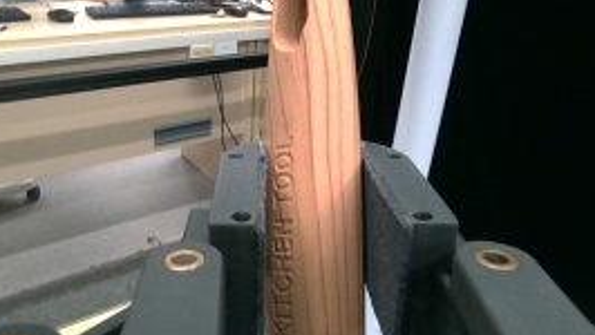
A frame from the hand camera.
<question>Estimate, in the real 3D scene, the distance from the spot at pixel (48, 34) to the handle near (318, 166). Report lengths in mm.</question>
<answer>1444mm</answer>
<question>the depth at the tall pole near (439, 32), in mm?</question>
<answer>215mm</answer>
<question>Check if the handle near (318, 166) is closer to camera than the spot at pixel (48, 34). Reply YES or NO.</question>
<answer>YES</answer>
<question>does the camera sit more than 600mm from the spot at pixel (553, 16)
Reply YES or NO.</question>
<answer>YES</answer>
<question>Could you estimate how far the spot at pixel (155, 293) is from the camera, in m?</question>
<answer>0.062m</answer>
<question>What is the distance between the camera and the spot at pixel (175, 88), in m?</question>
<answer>1.589m</answer>
